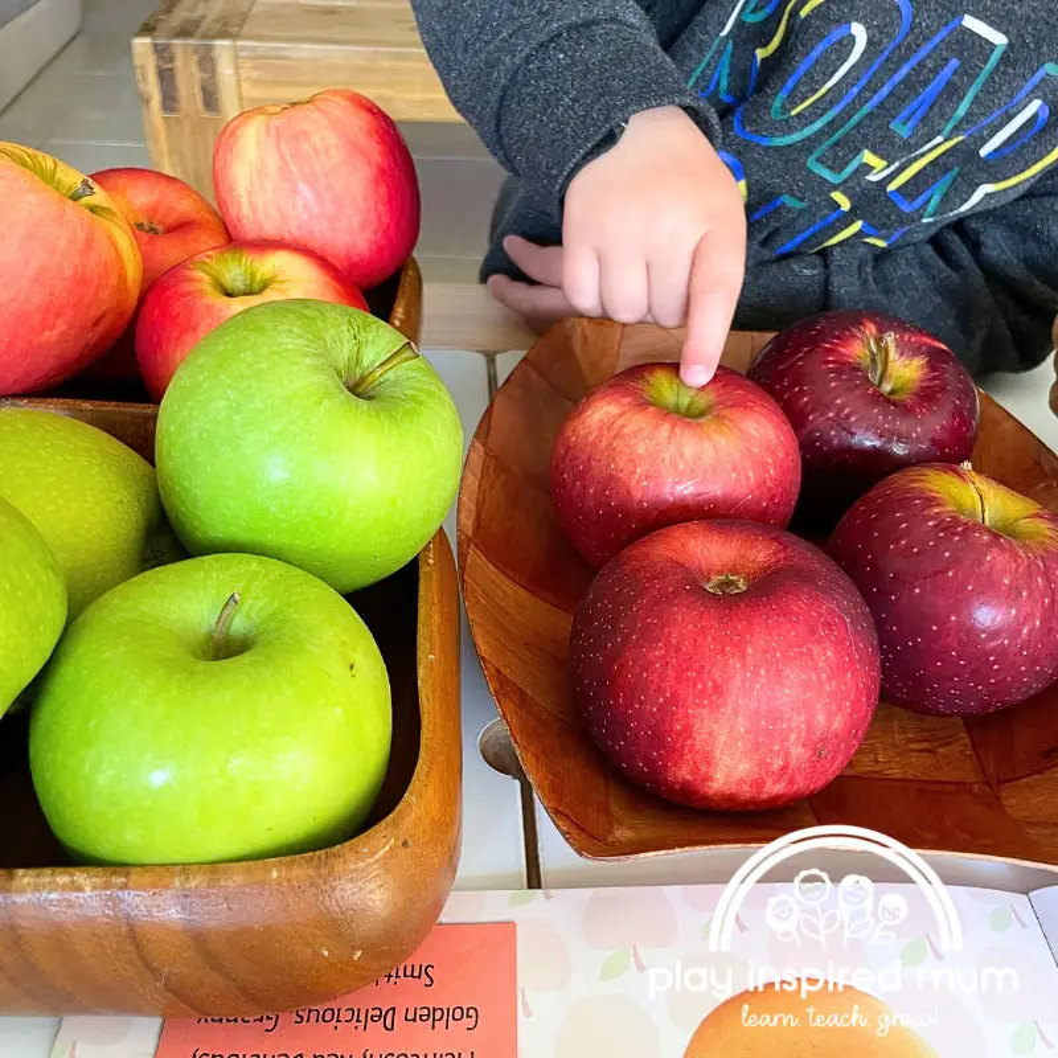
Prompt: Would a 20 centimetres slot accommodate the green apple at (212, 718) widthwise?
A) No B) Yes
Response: B

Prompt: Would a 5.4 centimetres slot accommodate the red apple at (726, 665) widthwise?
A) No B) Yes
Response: A

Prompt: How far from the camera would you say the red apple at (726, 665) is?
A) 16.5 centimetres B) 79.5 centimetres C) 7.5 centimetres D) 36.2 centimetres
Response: D

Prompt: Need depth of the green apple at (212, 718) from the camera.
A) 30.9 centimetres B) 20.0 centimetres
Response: A

